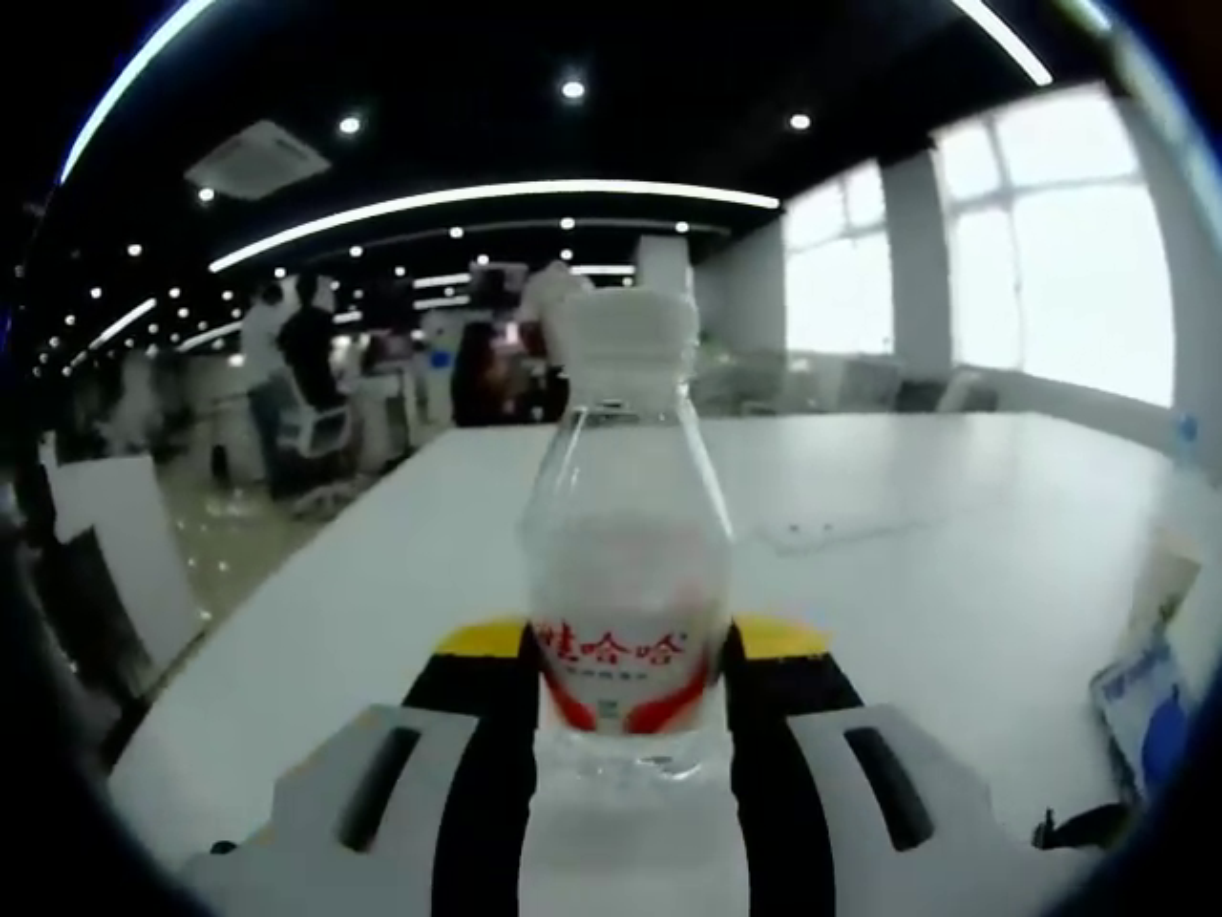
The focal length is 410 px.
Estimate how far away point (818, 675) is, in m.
0.07
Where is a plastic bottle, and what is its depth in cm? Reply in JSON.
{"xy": [625, 524], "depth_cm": 8.6}
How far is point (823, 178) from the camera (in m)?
3.00
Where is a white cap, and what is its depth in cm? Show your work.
Pixel: (608, 325)
Opposite edges: (562, 331), (697, 329)
Size in pixels = sqrt((697 - 562)**2 + (331 - 329)**2) = 135 px
Physical size ~ 3.2 cm
Distance = focal length * physical size / size in pixels = 410 * 3.2 / 135 = 9.7 cm
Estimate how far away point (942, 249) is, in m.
1.91
